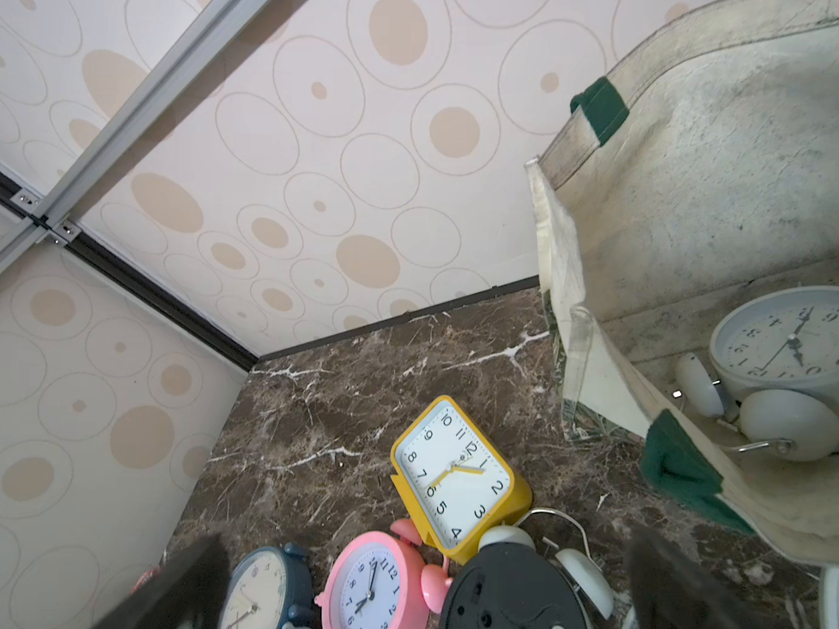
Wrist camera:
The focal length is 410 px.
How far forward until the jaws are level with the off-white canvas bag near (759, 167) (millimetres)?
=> around 303 mm
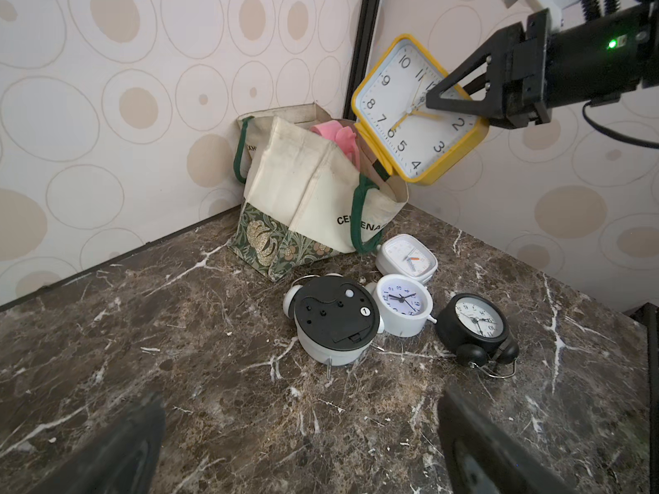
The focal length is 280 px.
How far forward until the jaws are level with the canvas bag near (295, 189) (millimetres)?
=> around 382 mm
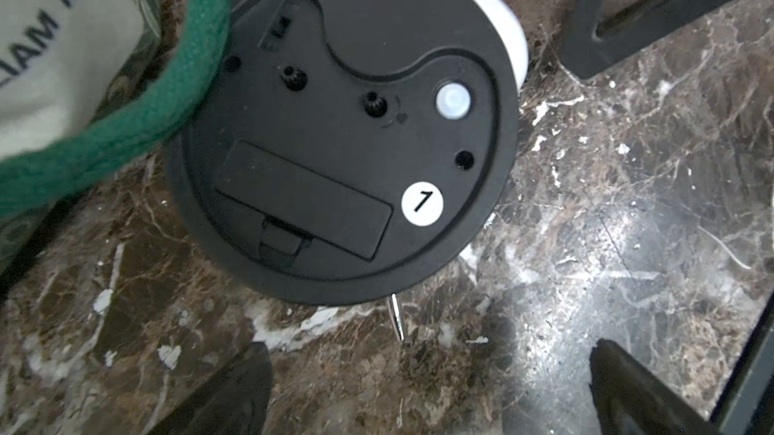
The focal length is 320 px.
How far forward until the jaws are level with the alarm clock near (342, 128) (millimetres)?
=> around 40 mm
